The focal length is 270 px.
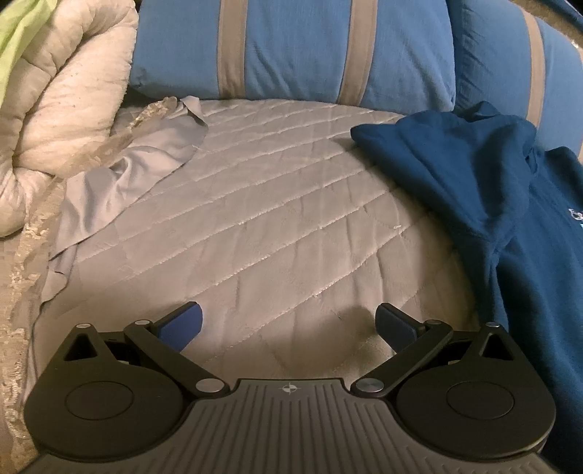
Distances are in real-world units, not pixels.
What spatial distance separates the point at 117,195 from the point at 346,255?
0.687 ft

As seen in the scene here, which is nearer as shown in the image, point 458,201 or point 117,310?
point 117,310

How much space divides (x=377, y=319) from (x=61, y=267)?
0.748ft

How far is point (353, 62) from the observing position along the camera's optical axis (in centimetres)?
34.1

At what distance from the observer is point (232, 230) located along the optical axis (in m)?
0.20

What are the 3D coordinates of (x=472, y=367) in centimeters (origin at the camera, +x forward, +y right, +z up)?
(5.8, 5.2, -3.5)

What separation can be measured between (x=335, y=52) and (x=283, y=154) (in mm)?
210

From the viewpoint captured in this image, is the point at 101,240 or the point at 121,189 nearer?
the point at 101,240

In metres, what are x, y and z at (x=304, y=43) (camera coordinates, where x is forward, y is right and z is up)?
(0.325, 0.027, 0.297)

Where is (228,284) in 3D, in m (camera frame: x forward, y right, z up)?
(0.165, -0.036, -0.025)

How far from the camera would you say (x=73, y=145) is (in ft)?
0.79

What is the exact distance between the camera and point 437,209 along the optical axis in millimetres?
197

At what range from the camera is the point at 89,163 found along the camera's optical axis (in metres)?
0.24

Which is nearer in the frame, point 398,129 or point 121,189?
point 121,189

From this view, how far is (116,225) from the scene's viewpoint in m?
0.20

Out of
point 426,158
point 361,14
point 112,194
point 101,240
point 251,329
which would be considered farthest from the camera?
point 361,14

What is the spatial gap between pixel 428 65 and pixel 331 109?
186 millimetres

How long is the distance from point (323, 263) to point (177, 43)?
1.286ft

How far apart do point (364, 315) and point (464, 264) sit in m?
0.09

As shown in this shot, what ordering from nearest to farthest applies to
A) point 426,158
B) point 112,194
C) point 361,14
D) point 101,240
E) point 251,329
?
point 251,329, point 101,240, point 112,194, point 426,158, point 361,14

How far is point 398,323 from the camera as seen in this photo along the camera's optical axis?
0.11 meters

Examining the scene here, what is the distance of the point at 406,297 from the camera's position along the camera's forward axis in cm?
15.5

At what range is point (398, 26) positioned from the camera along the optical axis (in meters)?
0.30
